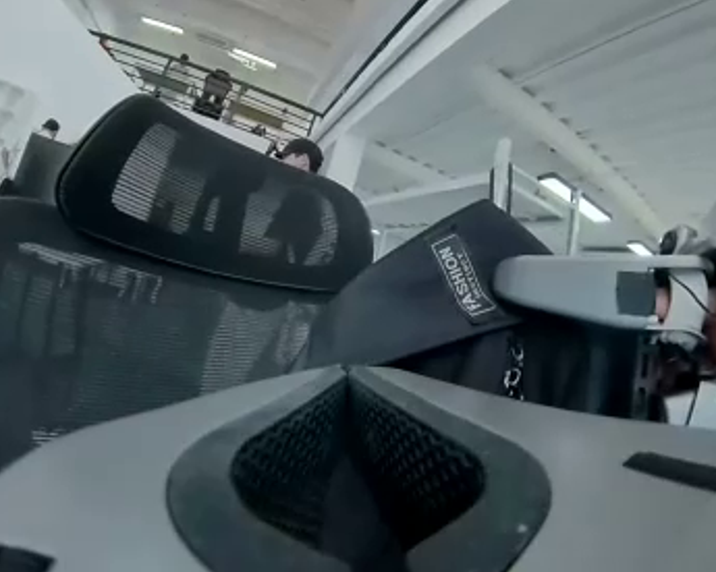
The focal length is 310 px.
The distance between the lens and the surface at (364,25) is 13.3ft.
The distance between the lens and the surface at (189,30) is 16.6ft.
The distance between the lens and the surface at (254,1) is 14.3ft.
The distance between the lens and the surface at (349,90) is 9.2ft.
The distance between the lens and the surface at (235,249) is 1.1ft.
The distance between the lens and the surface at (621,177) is 8.6ft.
